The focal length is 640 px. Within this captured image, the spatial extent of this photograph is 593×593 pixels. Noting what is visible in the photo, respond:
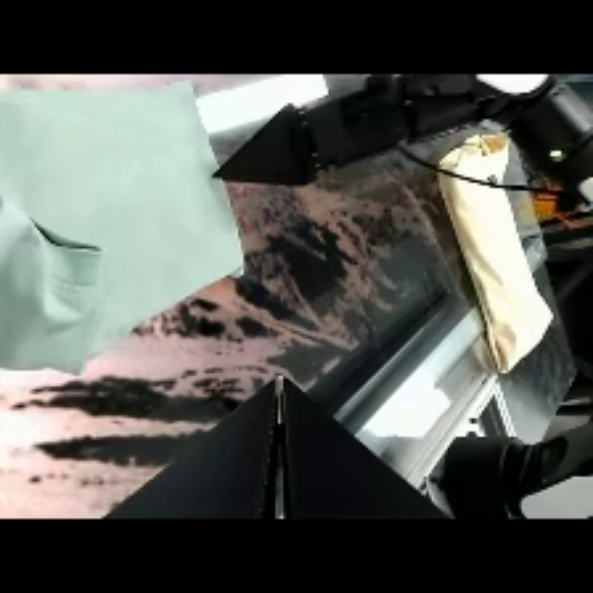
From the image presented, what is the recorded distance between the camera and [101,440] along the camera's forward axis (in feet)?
1.449

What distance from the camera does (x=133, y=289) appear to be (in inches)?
18.77

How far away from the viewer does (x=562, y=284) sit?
57.82 inches

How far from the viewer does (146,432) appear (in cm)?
47.0

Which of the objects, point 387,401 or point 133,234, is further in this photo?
point 387,401

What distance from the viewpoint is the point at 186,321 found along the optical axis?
1.673 ft

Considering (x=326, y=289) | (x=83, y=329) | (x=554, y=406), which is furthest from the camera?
(x=554, y=406)

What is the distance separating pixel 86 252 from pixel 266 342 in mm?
195

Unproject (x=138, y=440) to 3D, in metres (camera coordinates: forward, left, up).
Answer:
(0.464, 0.100, -0.099)

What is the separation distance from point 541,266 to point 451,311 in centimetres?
33.1

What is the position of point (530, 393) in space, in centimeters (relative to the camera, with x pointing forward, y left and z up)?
(99.6, -39.9, -13.7)

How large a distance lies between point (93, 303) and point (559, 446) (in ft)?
1.654

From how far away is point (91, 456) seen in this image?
43.4 centimetres

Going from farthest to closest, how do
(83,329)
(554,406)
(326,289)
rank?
(554,406), (326,289), (83,329)

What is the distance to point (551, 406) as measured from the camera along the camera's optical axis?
105.5 cm

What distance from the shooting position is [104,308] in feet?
1.490

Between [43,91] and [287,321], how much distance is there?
285mm

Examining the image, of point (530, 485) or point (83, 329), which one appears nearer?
point (83, 329)

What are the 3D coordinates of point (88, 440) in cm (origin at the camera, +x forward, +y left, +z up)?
(43.4, 12.8, -9.2)

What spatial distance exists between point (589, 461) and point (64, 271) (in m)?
0.513

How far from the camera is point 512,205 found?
101.4 centimetres

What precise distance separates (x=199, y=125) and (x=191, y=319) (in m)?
0.169

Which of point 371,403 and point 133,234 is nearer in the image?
point 133,234
